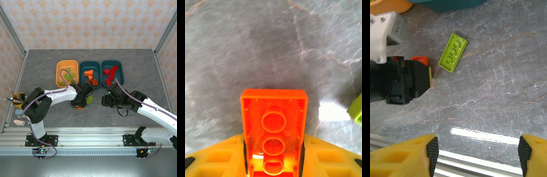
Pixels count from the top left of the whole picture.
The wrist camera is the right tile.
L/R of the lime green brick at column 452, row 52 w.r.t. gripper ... Left
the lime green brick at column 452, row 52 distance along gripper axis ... 20 cm
